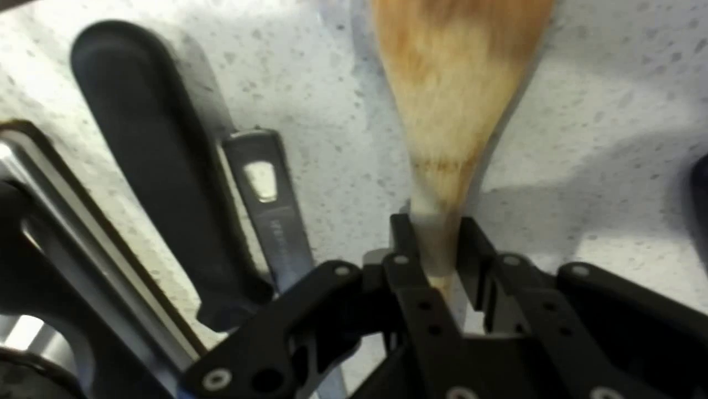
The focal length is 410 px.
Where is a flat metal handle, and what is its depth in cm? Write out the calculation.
Pixel: (274, 221)
Opposite edges: (249, 217), (296, 200)
Span in pixels = sqrt((296 - 249)**2 + (217 - 200)**2) = 50 px
True span ~ 2.1 cm
Depth = focal length * true span / span in pixels = 410 * 2.1 / 50 = 17.2 cm
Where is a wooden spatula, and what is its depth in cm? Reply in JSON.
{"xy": [453, 106], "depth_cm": 13.0}
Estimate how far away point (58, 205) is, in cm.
15.0
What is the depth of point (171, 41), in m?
0.134
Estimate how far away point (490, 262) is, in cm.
13.0
